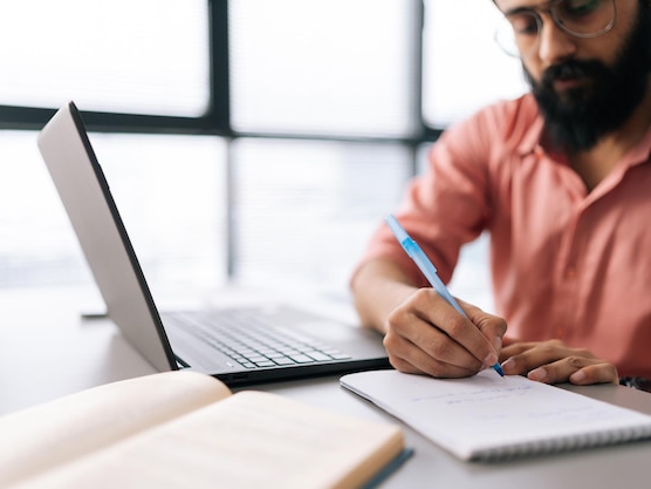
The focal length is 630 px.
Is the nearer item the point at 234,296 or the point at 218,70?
the point at 234,296

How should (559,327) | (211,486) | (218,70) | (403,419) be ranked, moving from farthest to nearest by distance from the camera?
(218,70), (559,327), (403,419), (211,486)

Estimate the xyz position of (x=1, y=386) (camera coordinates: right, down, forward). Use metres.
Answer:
(-0.34, 0.15, 0.65)

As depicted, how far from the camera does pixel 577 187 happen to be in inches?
45.4

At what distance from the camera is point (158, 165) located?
239 cm

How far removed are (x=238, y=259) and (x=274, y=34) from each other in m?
0.93

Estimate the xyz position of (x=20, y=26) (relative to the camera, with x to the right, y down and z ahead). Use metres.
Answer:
(-1.03, -0.73, 2.12)

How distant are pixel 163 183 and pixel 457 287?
1541mm

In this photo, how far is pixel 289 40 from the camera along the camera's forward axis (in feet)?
8.61

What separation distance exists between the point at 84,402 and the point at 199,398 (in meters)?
0.08

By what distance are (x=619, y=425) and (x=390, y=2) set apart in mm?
2645

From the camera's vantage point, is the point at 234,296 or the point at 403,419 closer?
the point at 403,419

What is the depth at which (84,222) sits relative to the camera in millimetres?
761

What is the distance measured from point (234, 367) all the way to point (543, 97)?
84 cm

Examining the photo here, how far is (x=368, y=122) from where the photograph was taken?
285 centimetres

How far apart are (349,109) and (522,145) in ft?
5.24

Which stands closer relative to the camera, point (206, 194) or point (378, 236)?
point (378, 236)

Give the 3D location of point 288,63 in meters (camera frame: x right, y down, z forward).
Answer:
(-0.15, -0.75, 2.64)

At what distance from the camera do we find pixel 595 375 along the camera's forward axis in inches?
25.7

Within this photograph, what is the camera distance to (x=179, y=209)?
245 centimetres

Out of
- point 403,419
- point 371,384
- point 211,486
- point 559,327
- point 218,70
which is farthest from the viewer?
point 218,70

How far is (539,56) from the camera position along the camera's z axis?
1.14m

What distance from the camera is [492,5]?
3.99 feet
